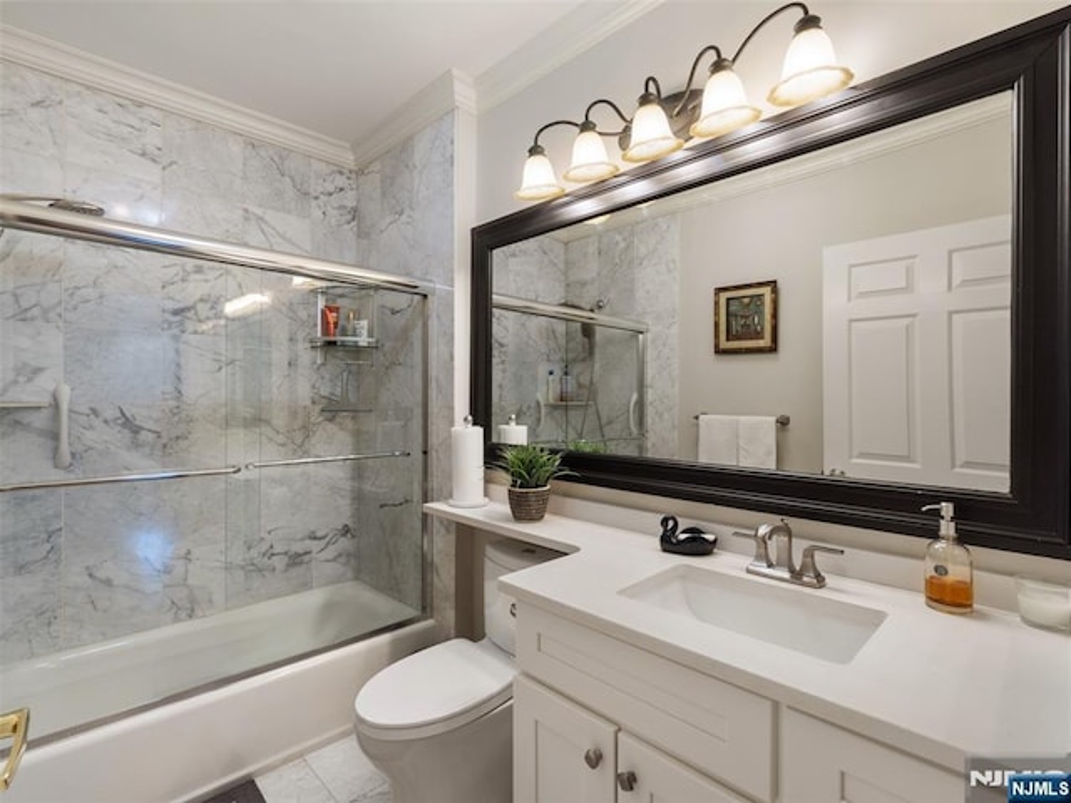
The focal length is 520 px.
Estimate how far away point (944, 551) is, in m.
0.948
